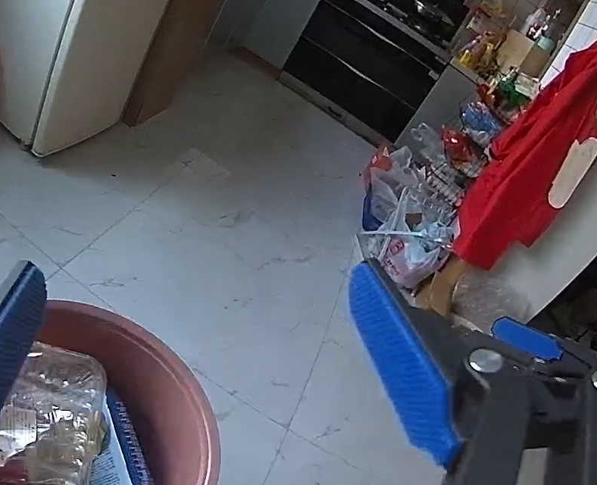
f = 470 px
In camera coordinates, the surface at column 537, row 282 has a depth of 6 ft.
The camera sees the surface at column 529, row 24 at a depth of 8 ft.
The range from the camera to the surface at column 451, row 85 is 9 ft.
From the surface at column 472, row 314 to the surface at column 264, row 198 it is 3 ft.
